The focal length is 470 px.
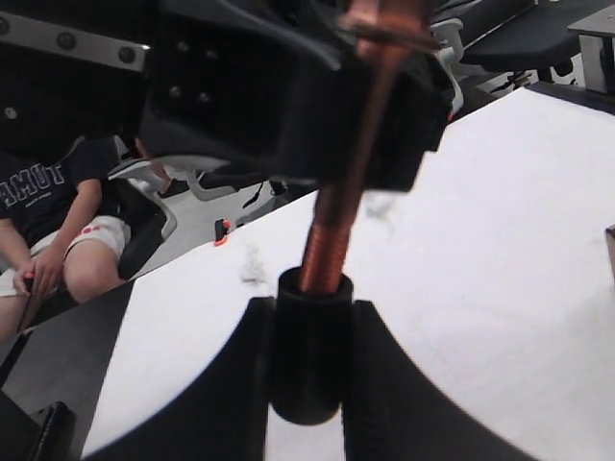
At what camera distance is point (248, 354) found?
0.09m

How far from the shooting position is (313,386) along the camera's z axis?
11.1 centimetres

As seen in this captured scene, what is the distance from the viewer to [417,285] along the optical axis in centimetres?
41.1

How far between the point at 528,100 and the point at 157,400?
1.806 ft

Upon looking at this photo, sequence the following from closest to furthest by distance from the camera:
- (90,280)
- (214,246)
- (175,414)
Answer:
(175,414)
(214,246)
(90,280)

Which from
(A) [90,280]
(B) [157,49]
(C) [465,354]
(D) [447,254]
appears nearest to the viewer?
(B) [157,49]

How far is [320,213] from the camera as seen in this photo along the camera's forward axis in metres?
0.10

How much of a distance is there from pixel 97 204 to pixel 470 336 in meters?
1.49

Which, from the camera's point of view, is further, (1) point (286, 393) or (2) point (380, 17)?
(1) point (286, 393)

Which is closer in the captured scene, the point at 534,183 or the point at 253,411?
the point at 253,411

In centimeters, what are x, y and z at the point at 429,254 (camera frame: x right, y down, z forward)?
(11.1, 4.2, 43.9)

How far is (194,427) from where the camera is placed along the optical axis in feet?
0.22

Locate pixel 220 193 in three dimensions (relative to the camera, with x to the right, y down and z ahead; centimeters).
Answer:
(-39.1, -7.2, 207.4)

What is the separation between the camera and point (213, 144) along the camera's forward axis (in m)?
0.10

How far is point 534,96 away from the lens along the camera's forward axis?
23.91 inches

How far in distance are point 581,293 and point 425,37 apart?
0.32 m

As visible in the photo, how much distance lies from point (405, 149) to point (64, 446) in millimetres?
470

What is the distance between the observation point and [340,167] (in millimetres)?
92

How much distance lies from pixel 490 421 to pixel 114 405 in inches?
13.57

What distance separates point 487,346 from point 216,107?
0.29 meters

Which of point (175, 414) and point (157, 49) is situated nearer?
point (175, 414)

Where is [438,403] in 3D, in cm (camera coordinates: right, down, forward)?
(2.1, 3.2, 7.8)

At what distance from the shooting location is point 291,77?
8.5 cm
